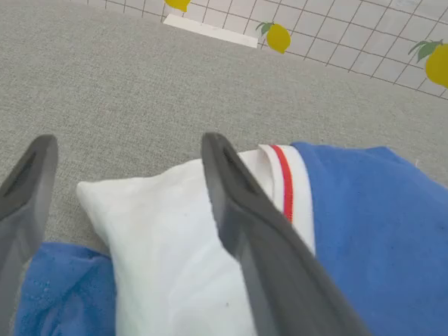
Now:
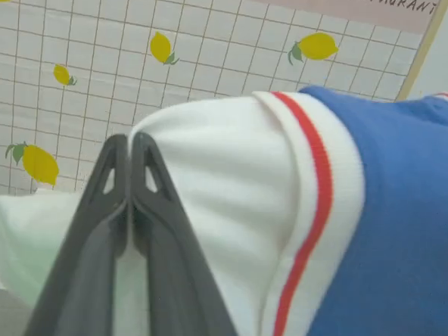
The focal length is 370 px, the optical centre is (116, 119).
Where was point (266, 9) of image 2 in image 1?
out of view
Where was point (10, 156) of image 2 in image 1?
out of view
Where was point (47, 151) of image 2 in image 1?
out of view
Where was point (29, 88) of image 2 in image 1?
out of view
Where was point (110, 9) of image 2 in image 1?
out of view
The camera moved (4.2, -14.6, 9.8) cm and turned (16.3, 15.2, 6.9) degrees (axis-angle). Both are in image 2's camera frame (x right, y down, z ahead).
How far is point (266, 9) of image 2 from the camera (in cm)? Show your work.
Match in image 1: out of view, so can't triangulate
Depth by eye ≈ 65.5 cm
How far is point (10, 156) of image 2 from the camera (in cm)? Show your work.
Match in image 1: out of view, so can't triangulate
Depth by eye ≈ 79.6 cm
